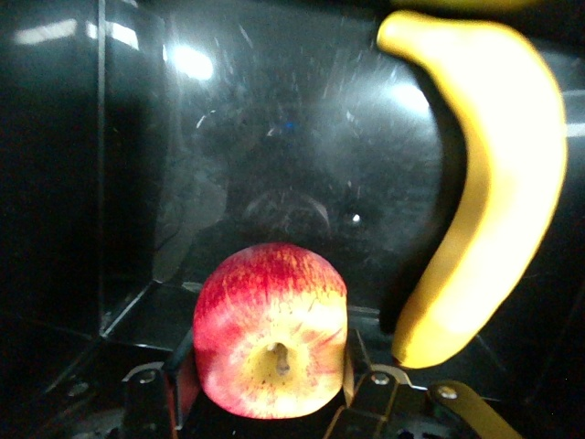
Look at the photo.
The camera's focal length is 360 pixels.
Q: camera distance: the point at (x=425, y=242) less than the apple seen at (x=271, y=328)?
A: No.
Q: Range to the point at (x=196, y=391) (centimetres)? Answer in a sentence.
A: Along the camera's viewing axis, the point at (x=196, y=391) is 15.1 centimetres out.
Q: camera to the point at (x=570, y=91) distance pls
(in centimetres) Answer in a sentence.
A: The estimated depth of the point at (x=570, y=91) from the camera is 18.5 centimetres.
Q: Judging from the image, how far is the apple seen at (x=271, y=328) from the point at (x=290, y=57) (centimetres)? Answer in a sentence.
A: The 3D distance between the apple seen at (x=271, y=328) and the point at (x=290, y=57) comes to 13.7 centimetres.
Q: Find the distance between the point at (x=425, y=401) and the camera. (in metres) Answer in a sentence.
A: The point at (x=425, y=401) has a depth from the camera of 0.110 metres.
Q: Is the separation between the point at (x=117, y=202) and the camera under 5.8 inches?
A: No.
